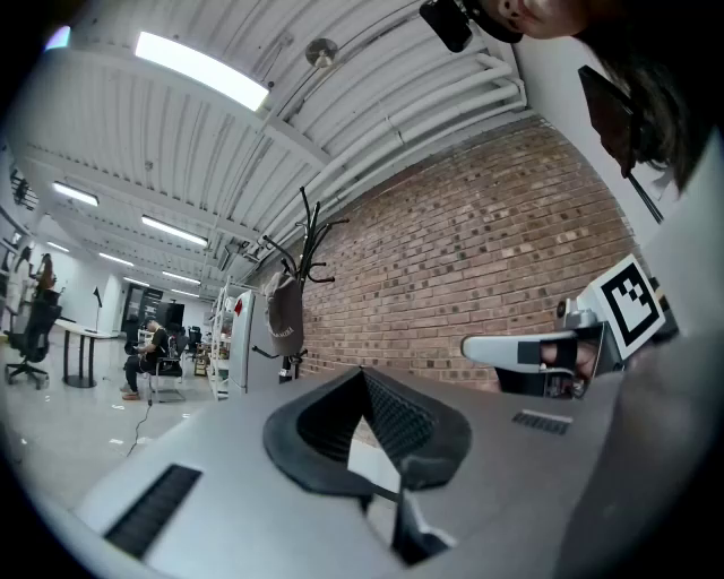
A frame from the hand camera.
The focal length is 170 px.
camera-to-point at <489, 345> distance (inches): 5.1
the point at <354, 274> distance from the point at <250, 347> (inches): 44.2
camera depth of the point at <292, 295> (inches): 21.3
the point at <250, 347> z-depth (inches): 50.9
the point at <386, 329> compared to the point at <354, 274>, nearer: point at <386, 329>
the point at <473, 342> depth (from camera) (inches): 5.7
